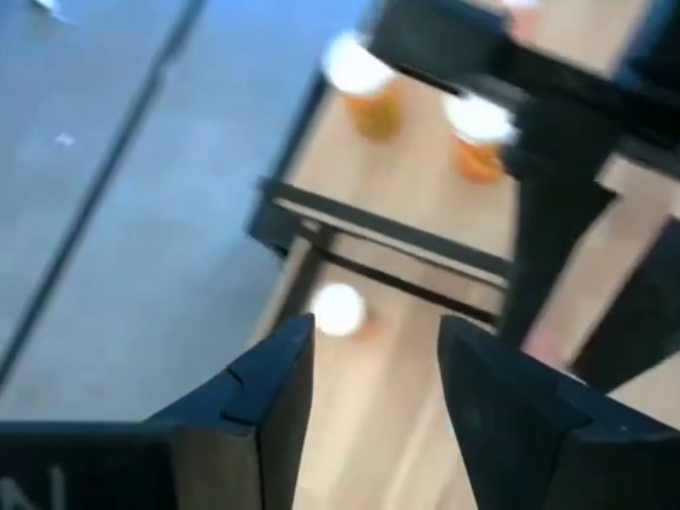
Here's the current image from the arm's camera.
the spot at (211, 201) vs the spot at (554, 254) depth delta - 135 centimeters
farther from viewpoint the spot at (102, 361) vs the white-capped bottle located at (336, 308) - the spot at (102, 361)
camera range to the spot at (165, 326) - 140 centimeters
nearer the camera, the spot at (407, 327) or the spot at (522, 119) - the spot at (522, 119)
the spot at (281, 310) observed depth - 46 centimeters
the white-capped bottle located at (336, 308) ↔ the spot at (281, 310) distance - 8 centimeters
